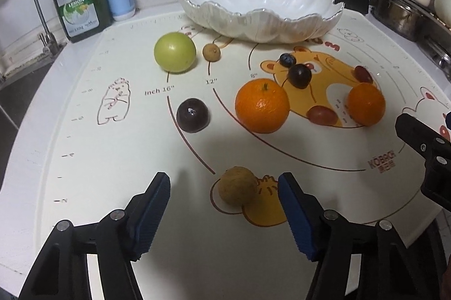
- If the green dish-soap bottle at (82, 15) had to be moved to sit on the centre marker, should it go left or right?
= right
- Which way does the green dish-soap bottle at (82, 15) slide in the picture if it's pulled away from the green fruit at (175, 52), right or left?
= left
